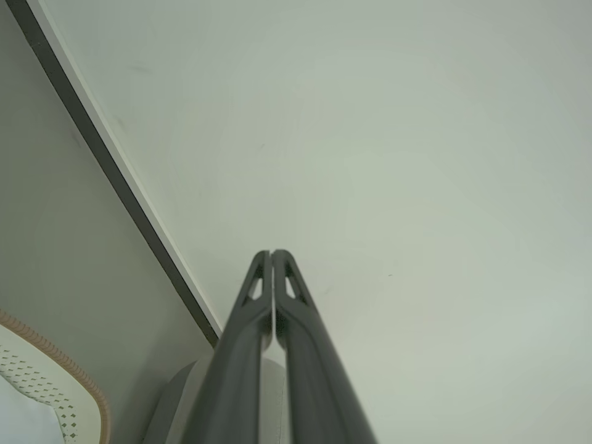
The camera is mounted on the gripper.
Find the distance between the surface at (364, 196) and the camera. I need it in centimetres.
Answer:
69.4
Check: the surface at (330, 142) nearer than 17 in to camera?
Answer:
nope
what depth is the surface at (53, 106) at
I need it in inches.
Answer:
22.0
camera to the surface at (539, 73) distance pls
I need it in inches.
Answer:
22.2
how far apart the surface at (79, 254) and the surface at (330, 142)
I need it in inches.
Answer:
21.9
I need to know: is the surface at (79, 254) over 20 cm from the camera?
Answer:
yep
